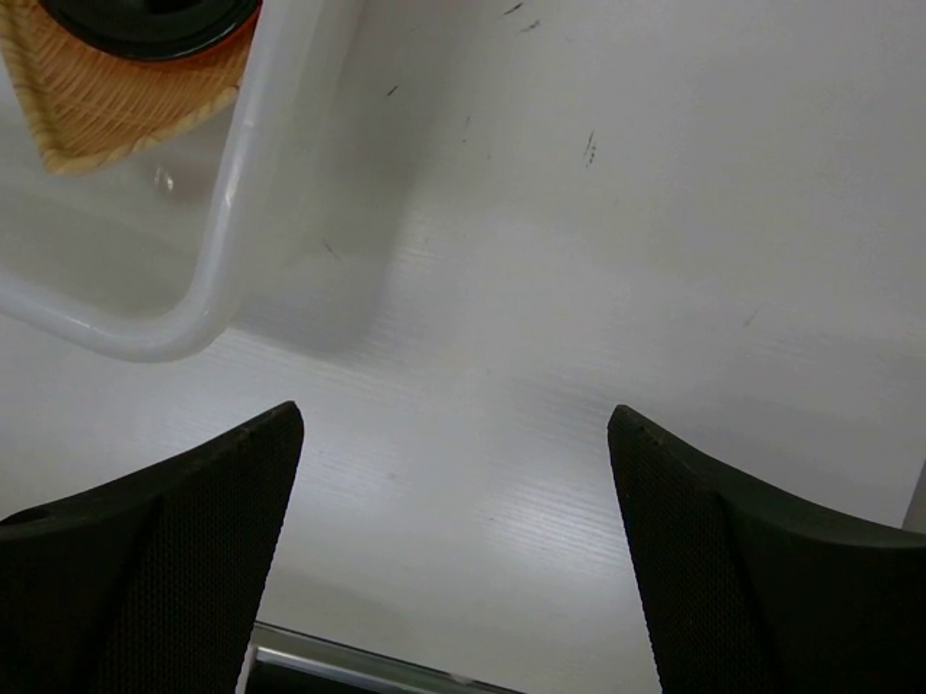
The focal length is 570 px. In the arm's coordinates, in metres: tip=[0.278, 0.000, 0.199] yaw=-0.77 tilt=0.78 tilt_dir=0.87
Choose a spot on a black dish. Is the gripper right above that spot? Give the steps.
Black dish: at (139, 29)
Where the gripper would land: (490, 346)
Gap right in the image ≈ -0.182 m
Gap up in the image ≈ 0.168 m
Image right, in the arm's axes = (cos(yaw), sin(yaw)) = (cos(-0.77), sin(-0.77)) = (0.718, -0.696)
Image up, in the arm's axes = (-sin(yaw), cos(yaw)) = (0.696, 0.718)
Move = gap right × image right + gap up × image up = -0.182 × (0.718, -0.696) + 0.168 × (0.696, 0.718) = (-0.014, 0.247) m
Goal = tip + move = (0.278, 0.000) + (-0.014, 0.247) = (0.264, 0.247) m
Distance to move = √((-0.014)² + 0.247²) = 0.247 m
Lined up (within 0.02 m)? 0.247 ≥ 0.02, so no
